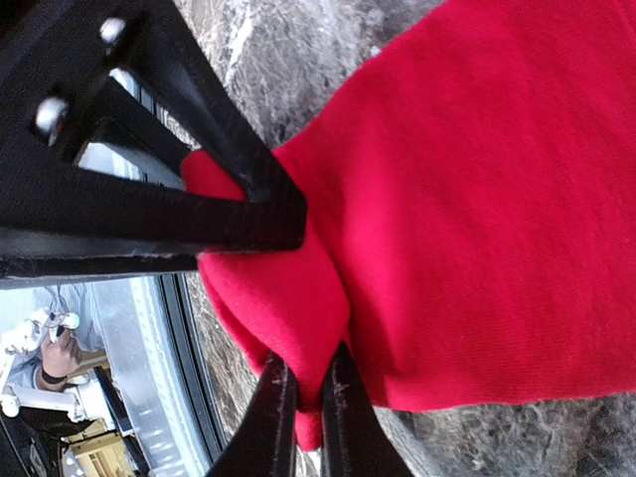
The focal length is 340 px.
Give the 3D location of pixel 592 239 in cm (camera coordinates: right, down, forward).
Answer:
(4.9, 0.0, 4.4)

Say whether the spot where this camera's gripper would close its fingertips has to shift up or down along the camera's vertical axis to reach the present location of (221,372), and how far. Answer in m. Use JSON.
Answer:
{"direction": "down", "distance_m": 0.038}

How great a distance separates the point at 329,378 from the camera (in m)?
0.065

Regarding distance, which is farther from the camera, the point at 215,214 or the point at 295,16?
the point at 295,16

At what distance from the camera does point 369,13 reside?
71 mm

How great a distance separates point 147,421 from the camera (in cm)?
36.6

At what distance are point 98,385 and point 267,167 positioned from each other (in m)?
0.993

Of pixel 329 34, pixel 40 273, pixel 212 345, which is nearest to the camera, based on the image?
pixel 40 273

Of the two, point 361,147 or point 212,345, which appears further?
point 212,345

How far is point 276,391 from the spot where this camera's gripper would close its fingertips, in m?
0.023

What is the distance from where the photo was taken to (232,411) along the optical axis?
6.41 inches

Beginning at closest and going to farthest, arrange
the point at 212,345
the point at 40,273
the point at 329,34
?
the point at 40,273 < the point at 329,34 < the point at 212,345

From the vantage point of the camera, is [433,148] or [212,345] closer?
[433,148]

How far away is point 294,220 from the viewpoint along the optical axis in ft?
0.255

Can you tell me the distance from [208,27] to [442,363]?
15.3cm

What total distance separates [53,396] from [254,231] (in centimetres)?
106.7

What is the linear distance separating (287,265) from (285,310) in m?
0.011

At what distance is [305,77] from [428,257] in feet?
0.200

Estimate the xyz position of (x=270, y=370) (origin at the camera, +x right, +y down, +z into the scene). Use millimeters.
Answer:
(-7, 26, 65)

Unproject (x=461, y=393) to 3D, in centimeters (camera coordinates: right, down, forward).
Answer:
(3.3, 3.3, 6.3)

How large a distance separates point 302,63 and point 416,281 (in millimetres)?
68

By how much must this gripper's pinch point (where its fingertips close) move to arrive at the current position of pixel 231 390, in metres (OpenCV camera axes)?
(-0.040, 0.046, 0.077)

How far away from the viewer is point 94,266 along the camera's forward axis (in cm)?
6.7

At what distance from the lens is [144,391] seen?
32.2 centimetres

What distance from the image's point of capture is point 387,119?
6.7cm

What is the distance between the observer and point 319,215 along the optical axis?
8.4 centimetres

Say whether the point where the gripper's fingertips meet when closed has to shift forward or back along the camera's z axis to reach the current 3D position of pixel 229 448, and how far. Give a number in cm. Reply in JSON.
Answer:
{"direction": "back", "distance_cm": 3.6}
